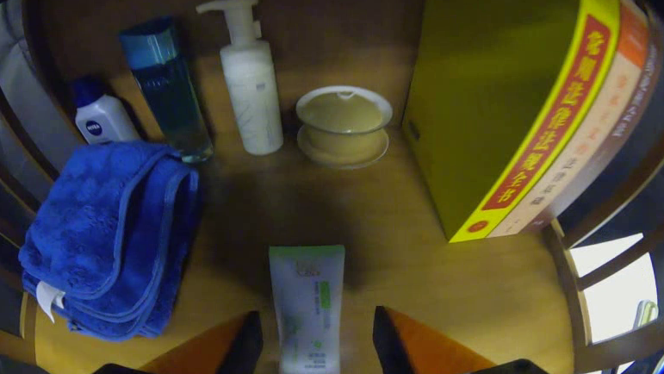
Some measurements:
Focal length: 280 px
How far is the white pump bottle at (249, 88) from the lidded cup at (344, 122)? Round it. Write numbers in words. nine centimetres
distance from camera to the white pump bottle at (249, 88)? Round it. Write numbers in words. twenty-two centimetres
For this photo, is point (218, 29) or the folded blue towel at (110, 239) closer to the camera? the folded blue towel at (110, 239)
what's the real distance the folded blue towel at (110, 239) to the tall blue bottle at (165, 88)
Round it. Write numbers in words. fifteen centimetres
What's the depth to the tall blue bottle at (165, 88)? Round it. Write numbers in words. nineteen centimetres
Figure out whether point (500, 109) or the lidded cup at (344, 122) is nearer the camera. point (500, 109)
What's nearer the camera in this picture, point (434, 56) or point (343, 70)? point (434, 56)
